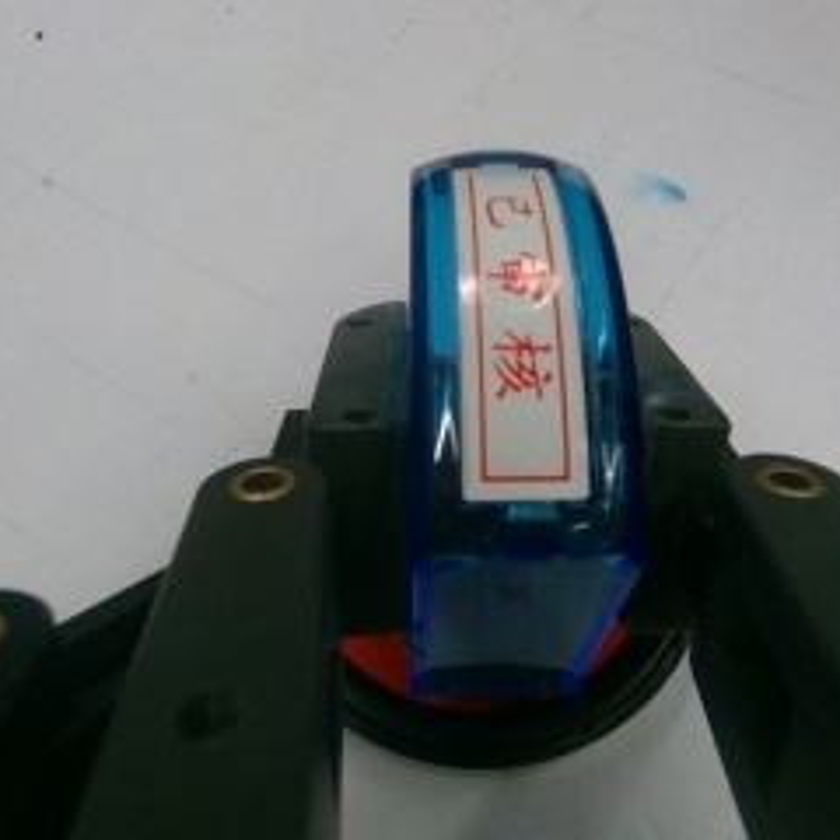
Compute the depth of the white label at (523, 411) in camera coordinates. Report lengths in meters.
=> 0.075 meters
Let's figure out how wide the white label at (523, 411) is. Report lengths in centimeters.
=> 1.2 centimeters
